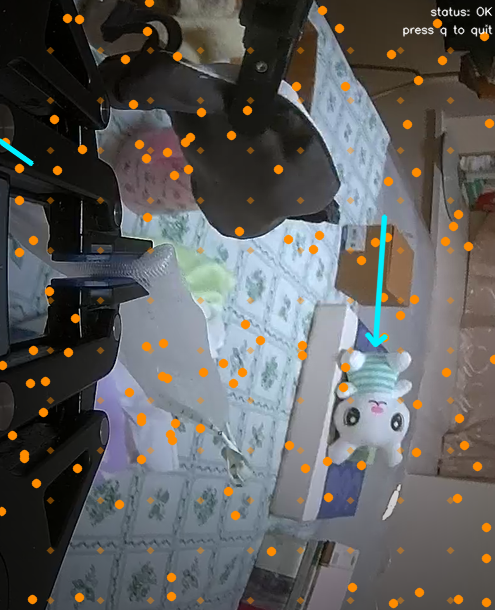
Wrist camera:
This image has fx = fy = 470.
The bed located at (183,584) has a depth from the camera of 21.0 in.
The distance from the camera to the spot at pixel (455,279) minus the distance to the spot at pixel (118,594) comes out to 63.8 in.
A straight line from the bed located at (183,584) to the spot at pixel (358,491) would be 18.5 in long.
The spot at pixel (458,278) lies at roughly 84.2 in from the camera.
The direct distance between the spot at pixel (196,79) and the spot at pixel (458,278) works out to 87.9 in.
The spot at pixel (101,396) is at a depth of 13.6 in.
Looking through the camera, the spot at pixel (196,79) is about 6.4 in away.
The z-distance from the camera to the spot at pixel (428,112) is 73.6 in.
